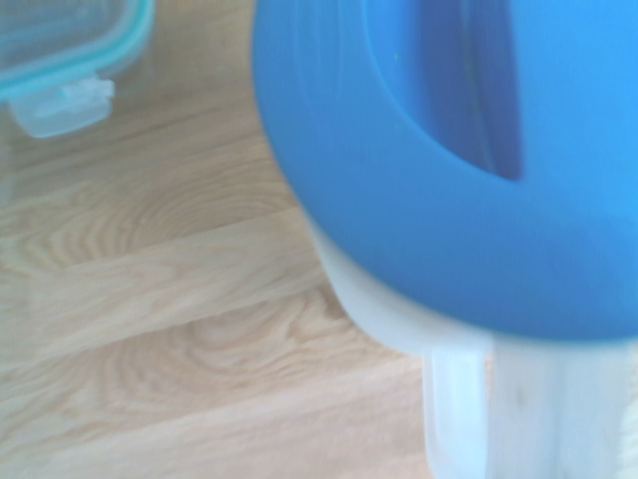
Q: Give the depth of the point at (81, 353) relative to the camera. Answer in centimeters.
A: Approximately 33.0 cm
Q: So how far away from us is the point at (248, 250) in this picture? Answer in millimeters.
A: Approximately 337 mm
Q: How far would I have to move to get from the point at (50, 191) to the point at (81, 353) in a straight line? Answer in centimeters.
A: Approximately 9.5 cm
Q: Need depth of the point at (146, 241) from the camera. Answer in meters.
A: Approximately 0.341 m
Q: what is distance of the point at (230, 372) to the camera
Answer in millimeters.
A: Approximately 324 mm
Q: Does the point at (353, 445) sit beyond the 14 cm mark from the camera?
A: Yes
